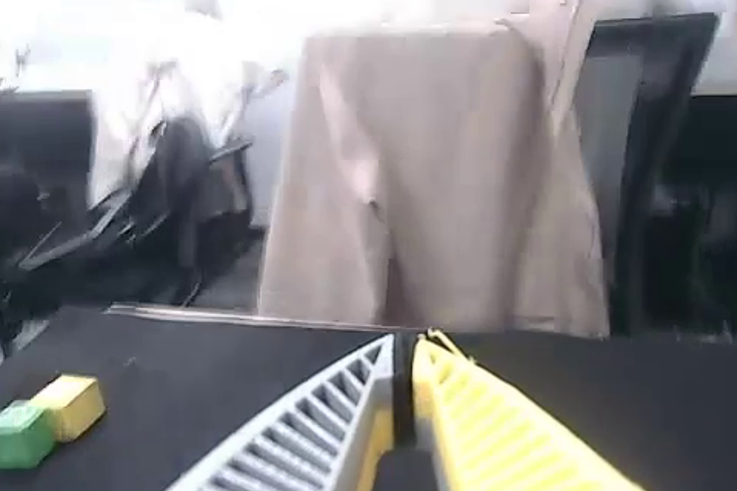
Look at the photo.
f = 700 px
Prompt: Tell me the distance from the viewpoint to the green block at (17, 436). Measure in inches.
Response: 18.2 inches

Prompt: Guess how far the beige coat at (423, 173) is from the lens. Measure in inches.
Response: 28.9 inches

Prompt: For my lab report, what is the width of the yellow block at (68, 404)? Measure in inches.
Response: 1.5 inches

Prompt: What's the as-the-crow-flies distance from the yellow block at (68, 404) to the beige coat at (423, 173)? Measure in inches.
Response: 15.3 inches

